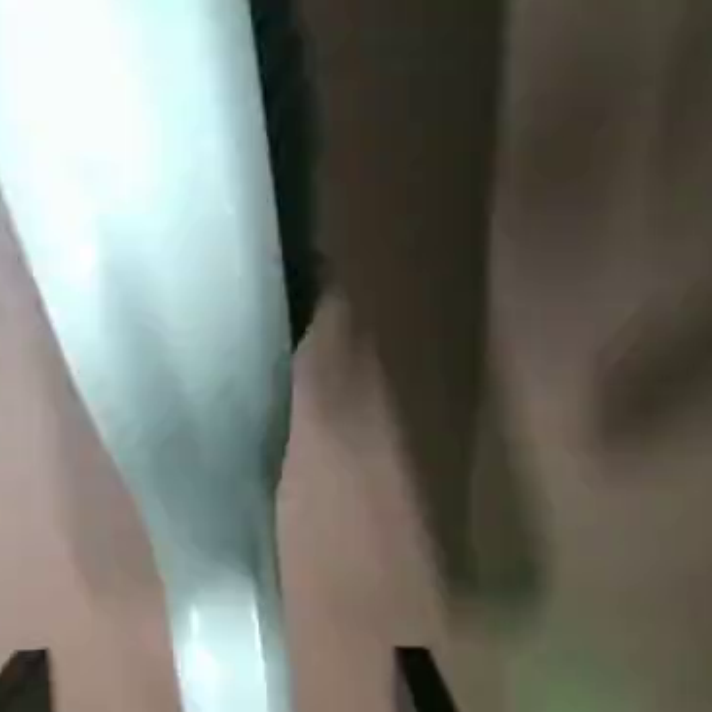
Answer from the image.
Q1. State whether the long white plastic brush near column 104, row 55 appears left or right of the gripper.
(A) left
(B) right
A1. (A)

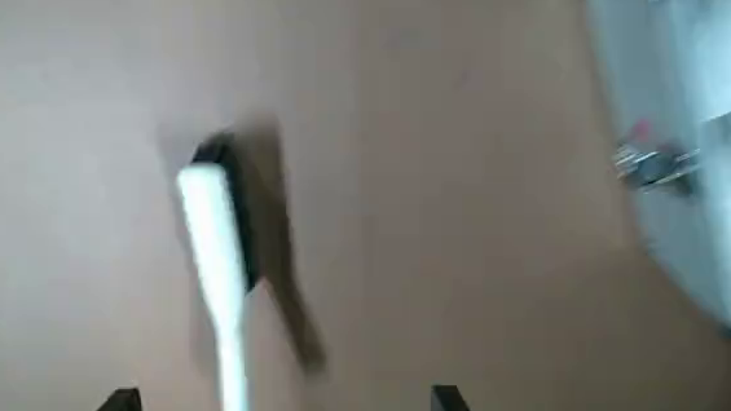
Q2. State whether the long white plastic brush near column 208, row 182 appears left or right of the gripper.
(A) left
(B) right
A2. (A)

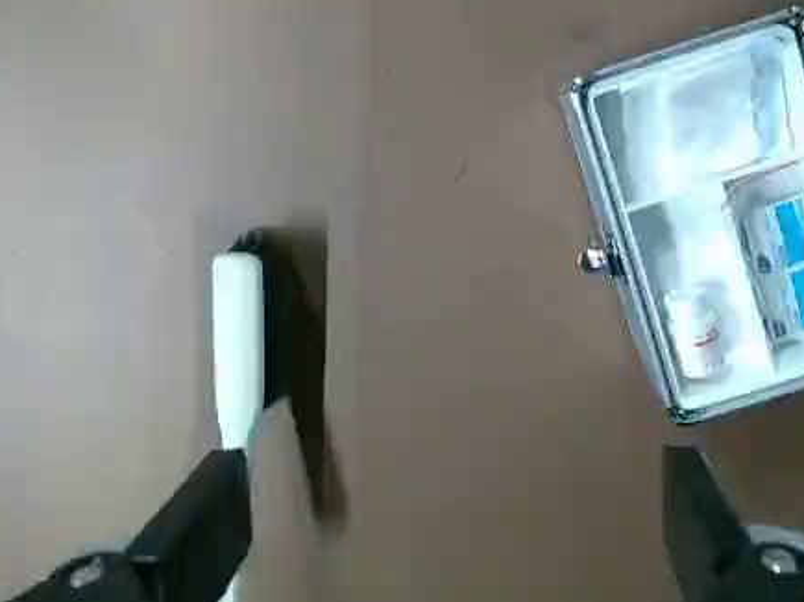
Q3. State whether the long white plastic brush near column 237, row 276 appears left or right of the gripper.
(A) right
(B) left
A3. (B)

